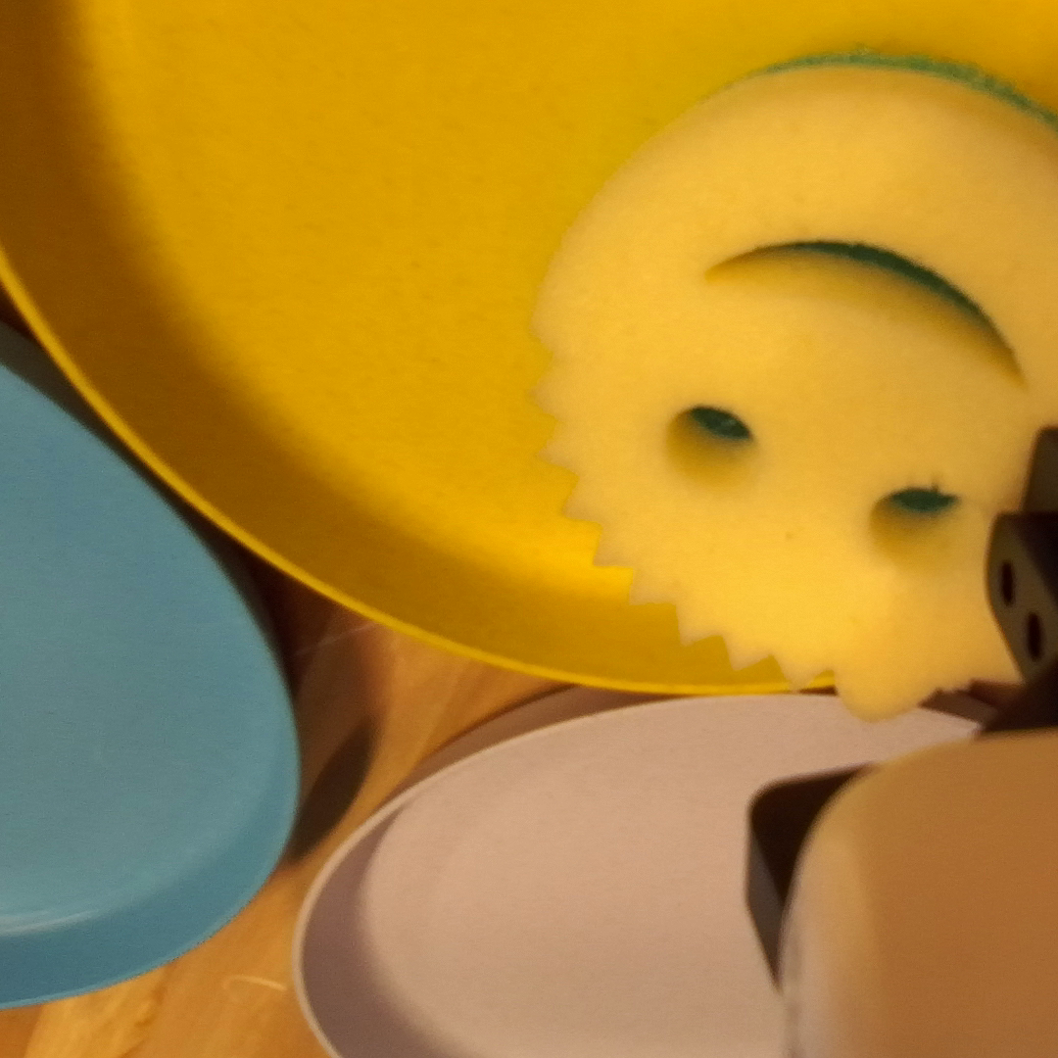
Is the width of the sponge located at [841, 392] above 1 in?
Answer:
yes
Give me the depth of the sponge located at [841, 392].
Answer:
6 in
